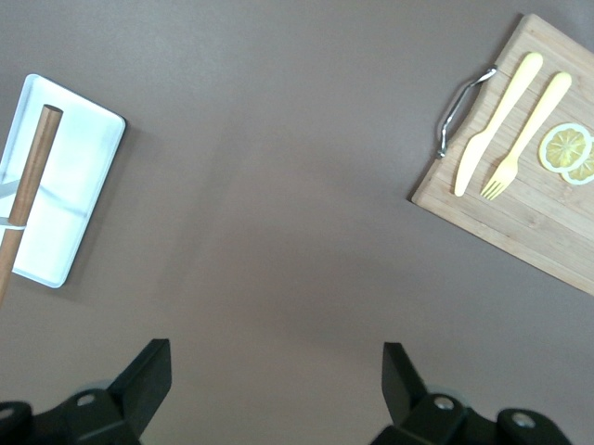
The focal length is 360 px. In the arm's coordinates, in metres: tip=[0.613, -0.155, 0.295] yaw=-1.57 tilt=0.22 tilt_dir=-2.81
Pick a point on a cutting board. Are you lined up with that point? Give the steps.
Cutting board: pixel (541, 220)
Where the gripper would land: (274, 208)
Offset right in the picture ≈ 0.340 m
Offset up in the picture ≈ -0.021 m
Picture right, in the arm's axes = (cos(yaw), sin(yaw)) = (cos(-1.57), sin(-1.57)) = (0.001, -1.000)
Picture up, in the arm's axes = (-sin(yaw), cos(yaw)) = (1.000, 0.001)
Move = offset right × picture right + offset up × picture up = 0.340 × (0.001, -1.000) + (-0.021) × (1.000, 0.001) = (-0.021, -0.340) m
Goal = tip + move = (0.613, -0.155) + (-0.021, -0.340) = (0.592, -0.495) m
Distance to move = √((-0.021)² + (-0.340)²) = 0.341 m
Lined up (within 0.02 m)? 0.341 ≥ 0.02, so no
